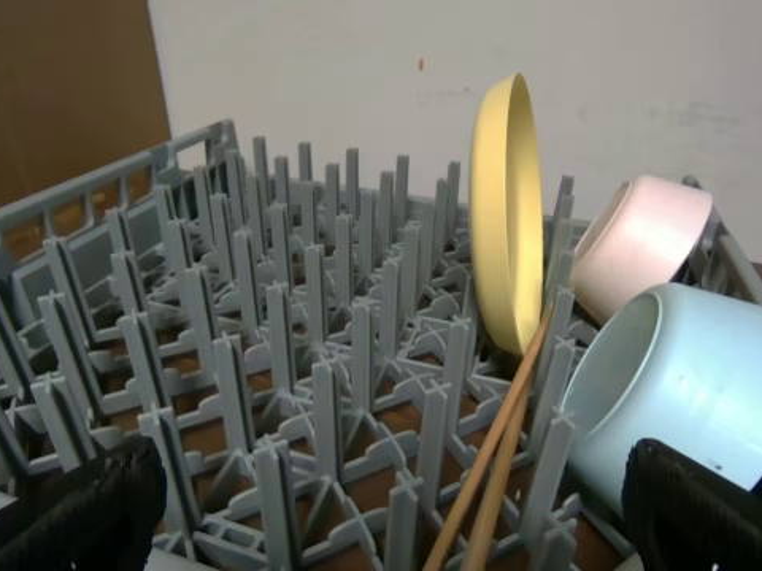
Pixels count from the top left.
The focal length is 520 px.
How deep is the cup near (692, 367) relative to the fingertips, in the gripper's pointing direction? Tell me briefly. Answer: Around 3.6 inches forward.
Tell me which way, left or right, the TCP should go for the cup near (692, 367). Tell me briefly. Answer: Hmm, right.
